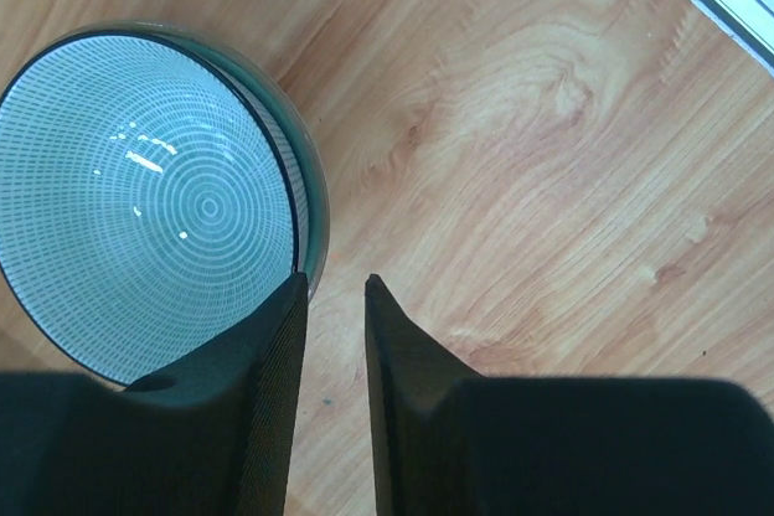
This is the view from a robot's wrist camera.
[request] is the gripper right of the teal bowl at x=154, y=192
Return a boolean.
[reply] true
[request] Along the approach vector, what's the offset from the TCP to the teal bowl?
[reply] 57 mm
